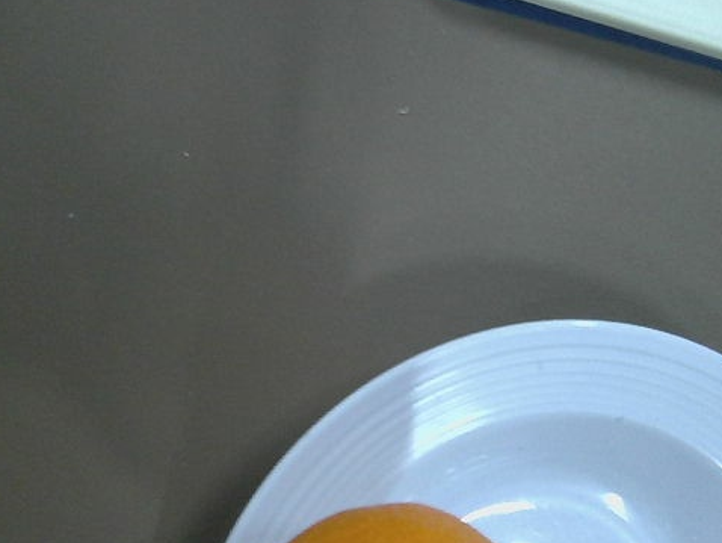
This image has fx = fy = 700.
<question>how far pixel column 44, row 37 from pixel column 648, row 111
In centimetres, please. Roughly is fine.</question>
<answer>21 cm.</answer>
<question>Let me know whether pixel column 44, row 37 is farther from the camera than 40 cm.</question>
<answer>No.</answer>
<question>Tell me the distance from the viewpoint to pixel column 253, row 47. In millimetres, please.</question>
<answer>235 mm.</answer>
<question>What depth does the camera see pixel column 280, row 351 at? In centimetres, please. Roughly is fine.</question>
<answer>24 cm.</answer>
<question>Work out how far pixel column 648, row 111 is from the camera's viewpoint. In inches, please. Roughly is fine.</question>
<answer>10 in.</answer>
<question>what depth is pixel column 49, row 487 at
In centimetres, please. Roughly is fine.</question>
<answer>23 cm.</answer>
